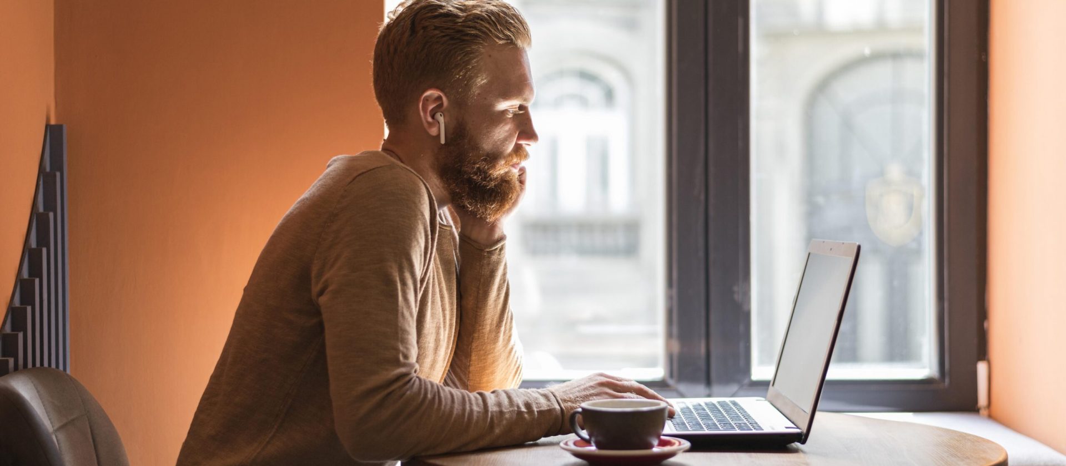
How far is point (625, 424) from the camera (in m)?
0.990
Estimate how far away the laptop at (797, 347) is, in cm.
122.5
